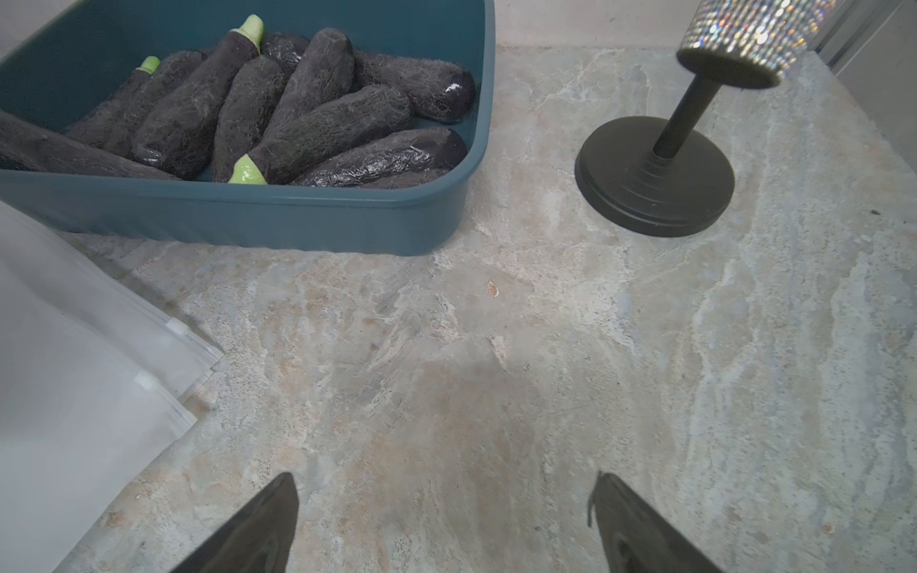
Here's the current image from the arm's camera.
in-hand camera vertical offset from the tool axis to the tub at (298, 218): Up: 46 millimetres.
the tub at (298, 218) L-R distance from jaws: Left: 85 millimetres.
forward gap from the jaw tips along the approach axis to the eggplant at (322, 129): 195 millimetres.
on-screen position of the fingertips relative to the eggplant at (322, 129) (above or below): Below.
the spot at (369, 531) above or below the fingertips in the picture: Below.
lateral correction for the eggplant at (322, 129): Left: 90 millimetres.
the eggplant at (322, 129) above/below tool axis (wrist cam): Up: 89 millimetres.
